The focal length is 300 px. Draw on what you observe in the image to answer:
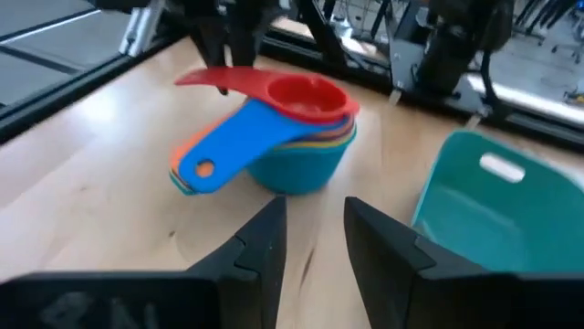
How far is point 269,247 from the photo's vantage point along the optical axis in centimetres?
6.7

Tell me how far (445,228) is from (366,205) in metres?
0.17

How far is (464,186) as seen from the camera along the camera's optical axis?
10.30 inches

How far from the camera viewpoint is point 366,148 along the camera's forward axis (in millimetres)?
298

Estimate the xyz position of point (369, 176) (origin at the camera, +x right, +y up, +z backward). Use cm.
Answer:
(7.1, -1.1, -26.6)

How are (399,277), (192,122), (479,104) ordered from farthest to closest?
(479,104), (192,122), (399,277)

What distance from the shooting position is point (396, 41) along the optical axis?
504mm

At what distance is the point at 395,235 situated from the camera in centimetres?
7.4

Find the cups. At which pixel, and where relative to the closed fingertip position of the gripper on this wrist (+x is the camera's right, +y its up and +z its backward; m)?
[290,137], offset (-0.011, 0.035, -0.071)

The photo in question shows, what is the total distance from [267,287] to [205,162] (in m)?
0.11

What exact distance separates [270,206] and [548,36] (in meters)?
5.36

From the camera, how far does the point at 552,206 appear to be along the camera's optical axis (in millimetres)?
227

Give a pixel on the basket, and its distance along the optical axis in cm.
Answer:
(497, 206), 25.4 cm

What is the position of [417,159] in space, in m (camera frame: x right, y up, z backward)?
(0.131, 0.005, -0.303)

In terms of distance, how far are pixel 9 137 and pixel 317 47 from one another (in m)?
0.34

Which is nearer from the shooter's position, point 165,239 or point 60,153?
point 165,239

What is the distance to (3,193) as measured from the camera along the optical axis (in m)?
0.18

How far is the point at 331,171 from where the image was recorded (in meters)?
0.23

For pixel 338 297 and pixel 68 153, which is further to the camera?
pixel 68 153
